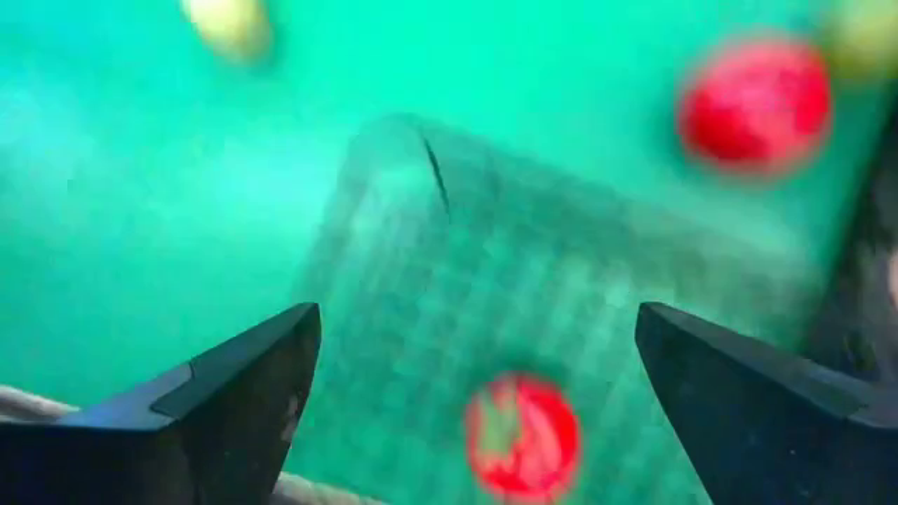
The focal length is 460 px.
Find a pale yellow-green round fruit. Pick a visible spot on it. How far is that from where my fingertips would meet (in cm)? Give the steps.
Where the fingertips would meet: at (492, 330), depth ≈ 10.9 cm
Pale yellow-green round fruit: at (232, 25), depth ≈ 28.0 cm
Forward = object depth - fingertip depth = 28.0 - 10.9 = 17.1 cm
Right of the fingertips ≈ -14.5 cm
Down from the fingertips ≈ -16.0 cm
Total distance = sqrt(forward^2 + right^2 + down^2) = sqrt(17.1^2 + (-14.5)^2 + (-16.0)^2) = 27.5 cm
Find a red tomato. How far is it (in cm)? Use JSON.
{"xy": [755, 107], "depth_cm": 24.6}
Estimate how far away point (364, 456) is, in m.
0.355
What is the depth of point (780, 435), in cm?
6.8
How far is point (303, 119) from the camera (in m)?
0.323
